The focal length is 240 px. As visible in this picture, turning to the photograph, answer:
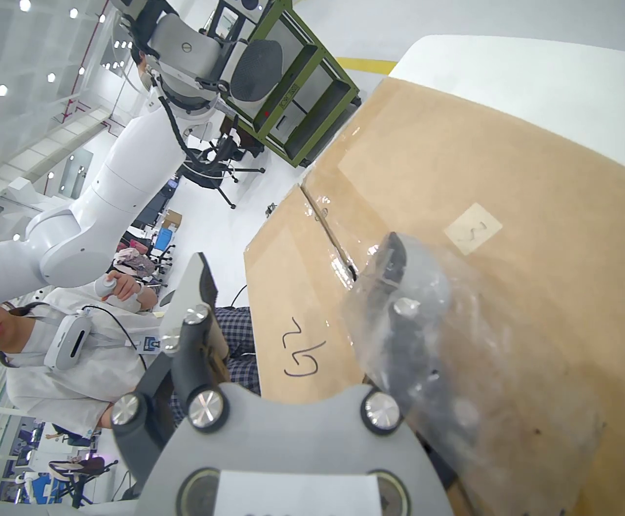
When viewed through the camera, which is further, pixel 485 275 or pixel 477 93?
pixel 477 93

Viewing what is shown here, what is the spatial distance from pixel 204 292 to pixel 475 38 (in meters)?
0.50

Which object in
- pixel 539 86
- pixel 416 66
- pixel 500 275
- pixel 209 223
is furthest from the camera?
pixel 209 223

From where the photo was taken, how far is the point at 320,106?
5.034ft

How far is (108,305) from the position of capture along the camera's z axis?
75.3cm

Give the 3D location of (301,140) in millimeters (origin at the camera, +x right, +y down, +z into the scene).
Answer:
(-26, -738, 1576)

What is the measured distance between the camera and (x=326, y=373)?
147mm

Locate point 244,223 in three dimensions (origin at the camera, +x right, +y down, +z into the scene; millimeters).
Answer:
(-566, -235, 2169)

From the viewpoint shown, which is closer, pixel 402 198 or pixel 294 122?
pixel 402 198

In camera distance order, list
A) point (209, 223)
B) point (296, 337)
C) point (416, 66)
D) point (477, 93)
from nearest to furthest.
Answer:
point (296, 337)
point (477, 93)
point (416, 66)
point (209, 223)

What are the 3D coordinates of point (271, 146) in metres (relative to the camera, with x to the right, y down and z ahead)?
(-0.224, -0.672, 1.526)

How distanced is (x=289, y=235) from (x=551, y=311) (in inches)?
7.40

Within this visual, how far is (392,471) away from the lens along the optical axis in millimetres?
46

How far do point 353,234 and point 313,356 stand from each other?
0.09 metres

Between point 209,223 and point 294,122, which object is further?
point 209,223

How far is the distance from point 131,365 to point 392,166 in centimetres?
91.9

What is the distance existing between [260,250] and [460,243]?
0.654 ft

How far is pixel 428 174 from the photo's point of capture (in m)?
0.13

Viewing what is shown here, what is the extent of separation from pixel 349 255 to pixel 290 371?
9.6 cm

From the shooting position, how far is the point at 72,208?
0.31 meters

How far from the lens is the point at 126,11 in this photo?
16.3 centimetres

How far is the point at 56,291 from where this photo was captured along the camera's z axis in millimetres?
704

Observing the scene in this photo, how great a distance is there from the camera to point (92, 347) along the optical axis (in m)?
0.68
